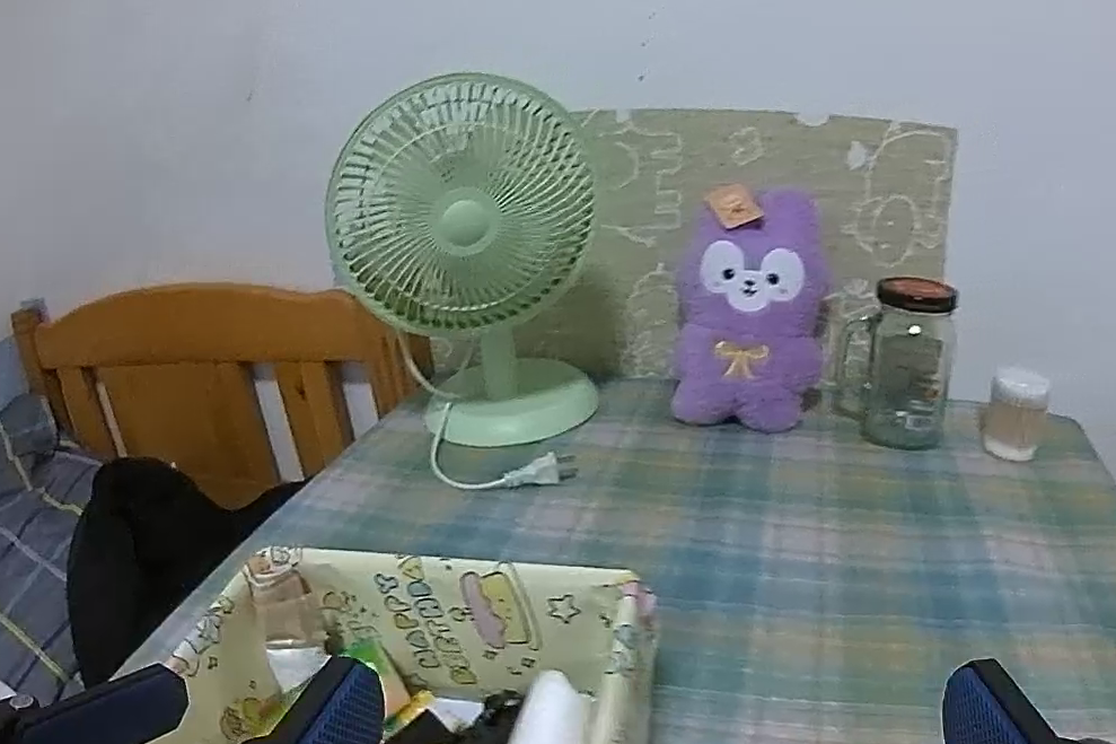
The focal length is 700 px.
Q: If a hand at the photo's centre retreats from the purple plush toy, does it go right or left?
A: left
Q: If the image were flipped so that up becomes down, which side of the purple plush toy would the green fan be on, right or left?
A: left
